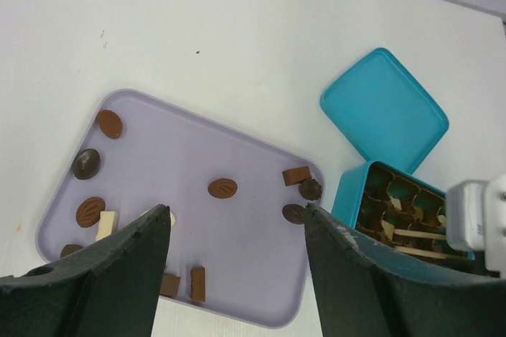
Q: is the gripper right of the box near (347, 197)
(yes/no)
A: No
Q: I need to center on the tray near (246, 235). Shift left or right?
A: Right
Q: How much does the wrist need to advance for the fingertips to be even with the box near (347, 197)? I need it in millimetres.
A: Approximately 151mm
